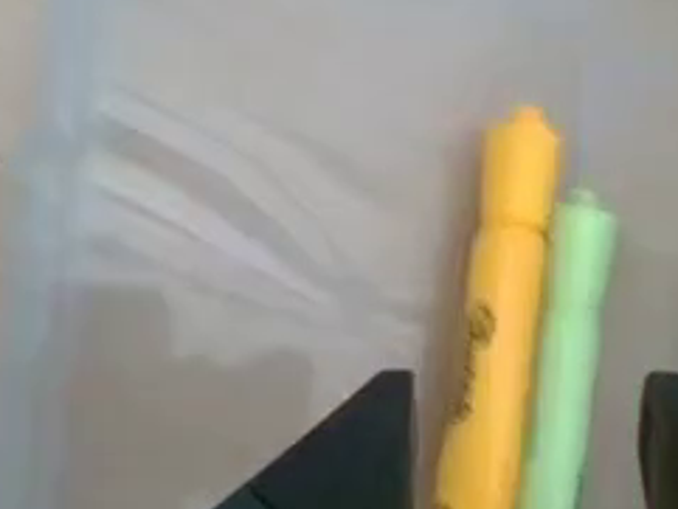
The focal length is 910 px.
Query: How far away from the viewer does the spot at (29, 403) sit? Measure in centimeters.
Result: 18.9 cm
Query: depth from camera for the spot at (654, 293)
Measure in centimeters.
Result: 23.7 cm
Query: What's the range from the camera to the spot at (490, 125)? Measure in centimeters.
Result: 22.8 cm
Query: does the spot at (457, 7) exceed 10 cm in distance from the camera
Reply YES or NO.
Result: YES
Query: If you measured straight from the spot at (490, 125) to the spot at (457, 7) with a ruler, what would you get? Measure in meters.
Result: 0.031 m
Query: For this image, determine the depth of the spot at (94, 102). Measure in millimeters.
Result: 199 mm
